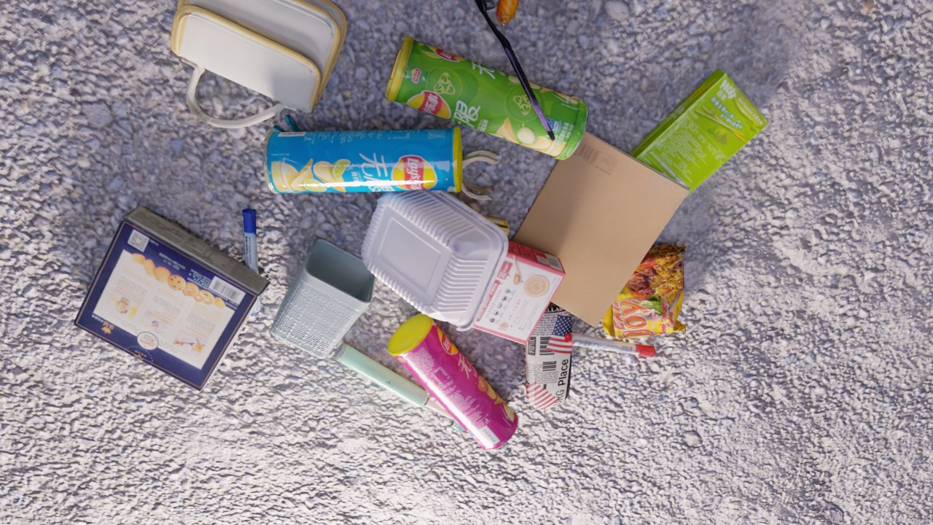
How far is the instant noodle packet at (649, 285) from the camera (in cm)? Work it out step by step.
Endpoints: (654, 245), (654, 336)
Actual size ≈ 11.8 cm
Size in the image = 336 - 245 = 91 px
Focal length ≈ 670 px
Distance from the camera = focal length · actual size / size in the image = 670 · 11.8 / 91 = 86.9 cm
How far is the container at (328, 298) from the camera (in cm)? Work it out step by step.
Endpoints: (352, 254), (300, 349)
Actual size ≈ 13.5 cm
Size in the image = √((352 - 300)² + (349 - 254)²) = 108 px
Distance from the camera = focal length · actual size / size in the image = 670 · 13.5 / 108 = 83.8 cm
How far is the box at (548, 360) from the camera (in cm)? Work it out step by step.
Endpoints: (551, 303), (549, 407)
Actual size ≈ 14.3 cm
Size in the image = √((551 - 549)² + (407 - 303)²) = 104 px
Distance from the camera = focal length · actual size / size in the image = 670 · 14.3 / 104 = 92.1 cm
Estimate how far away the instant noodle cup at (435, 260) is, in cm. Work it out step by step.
Endpoints: (370, 222), (491, 280)
Actual size ≈ 15.4 cm
Size in the image = √((491 - 370)² + (280 - 222)²) = 134 px
Distance from the camera = focal length · actual size / size in the image = 670 · 15.4 / 134 = 77.0 cm
